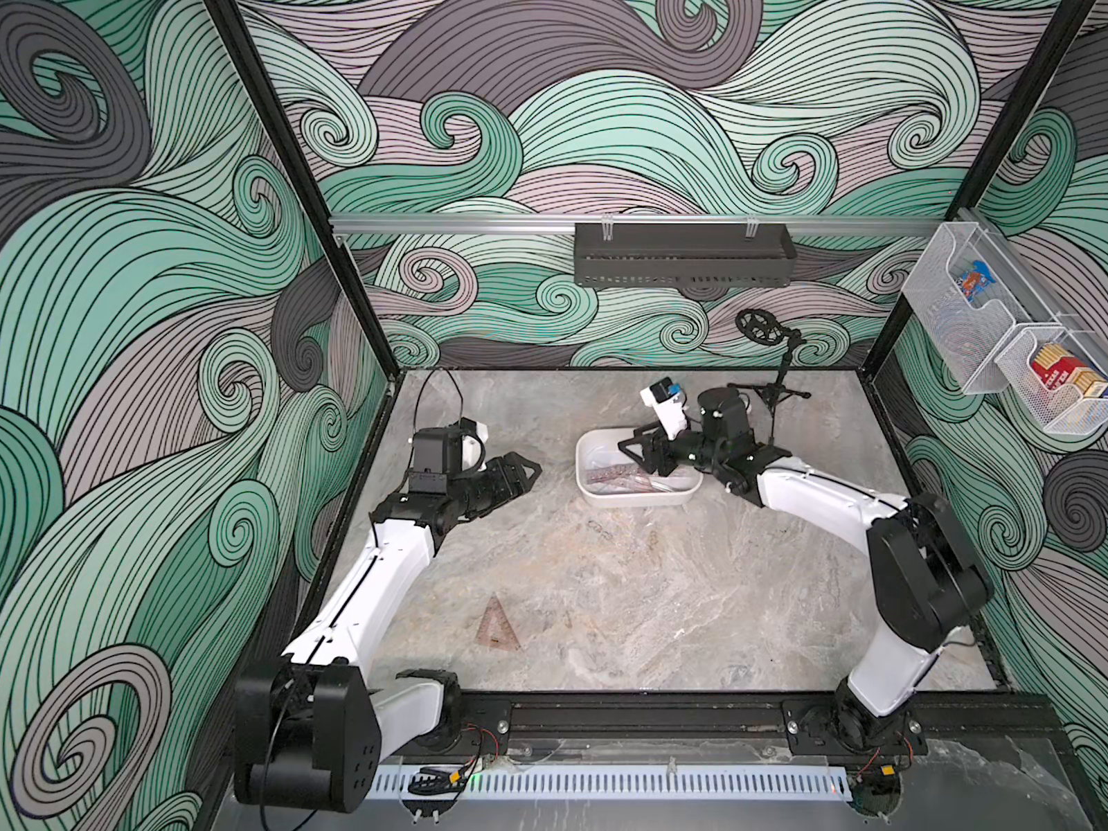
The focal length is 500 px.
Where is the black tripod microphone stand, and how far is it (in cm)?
(764, 327), 98.4 cm
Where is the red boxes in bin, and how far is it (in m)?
(1054, 365), 0.677 m
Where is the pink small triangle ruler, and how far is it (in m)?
(496, 628), 0.846 m
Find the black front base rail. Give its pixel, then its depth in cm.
(969, 717), 76.6 cm
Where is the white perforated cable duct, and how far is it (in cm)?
(794, 778), 71.1 cm
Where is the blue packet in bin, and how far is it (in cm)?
(972, 284), 85.7 cm
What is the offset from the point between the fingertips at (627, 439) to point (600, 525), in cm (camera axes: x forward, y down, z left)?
9.6, 17.2, 4.8
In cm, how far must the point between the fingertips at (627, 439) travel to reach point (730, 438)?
21.8
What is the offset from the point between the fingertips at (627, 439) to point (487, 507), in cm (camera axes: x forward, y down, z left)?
-11.9, 9.6, 21.4
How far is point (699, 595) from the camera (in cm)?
88.1
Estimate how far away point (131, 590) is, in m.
0.590
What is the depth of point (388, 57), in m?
0.782
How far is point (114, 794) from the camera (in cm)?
57.0
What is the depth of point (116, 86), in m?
0.579
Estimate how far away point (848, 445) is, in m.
1.099
